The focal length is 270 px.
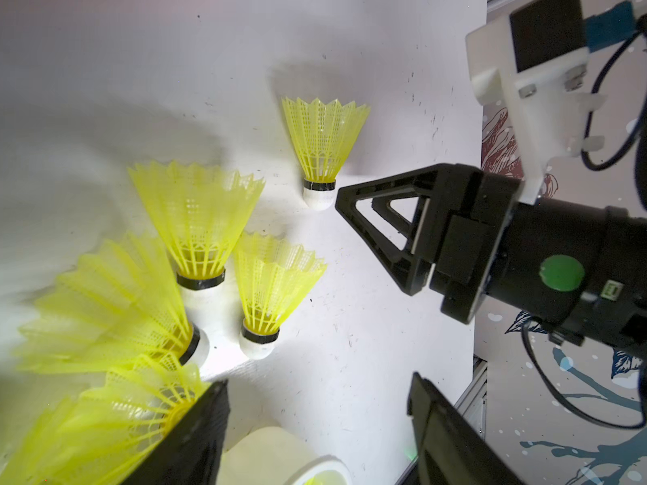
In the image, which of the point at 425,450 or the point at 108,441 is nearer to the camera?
the point at 425,450

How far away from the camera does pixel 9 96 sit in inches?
4.41

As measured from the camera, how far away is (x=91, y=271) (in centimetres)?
13.6

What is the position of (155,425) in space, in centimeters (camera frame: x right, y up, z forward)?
(-9.3, -9.6, 15.3)

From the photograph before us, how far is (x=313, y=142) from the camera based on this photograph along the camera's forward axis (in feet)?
0.63

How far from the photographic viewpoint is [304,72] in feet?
0.70

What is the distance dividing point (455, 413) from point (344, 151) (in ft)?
0.55

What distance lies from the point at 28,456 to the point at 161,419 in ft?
0.18

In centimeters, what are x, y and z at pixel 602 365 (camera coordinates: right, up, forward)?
(50.0, -20.6, 49.0)

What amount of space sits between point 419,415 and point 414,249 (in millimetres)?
73

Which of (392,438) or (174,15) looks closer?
(174,15)

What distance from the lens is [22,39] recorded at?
0.370 ft

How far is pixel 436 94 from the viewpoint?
1.216 ft

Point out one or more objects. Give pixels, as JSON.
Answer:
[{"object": "shuttlecock", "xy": [119, 423]}]

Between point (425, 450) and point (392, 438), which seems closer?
point (425, 450)

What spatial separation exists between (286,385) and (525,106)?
237 millimetres

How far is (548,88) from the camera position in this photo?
0.12 m

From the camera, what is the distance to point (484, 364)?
0.63 m
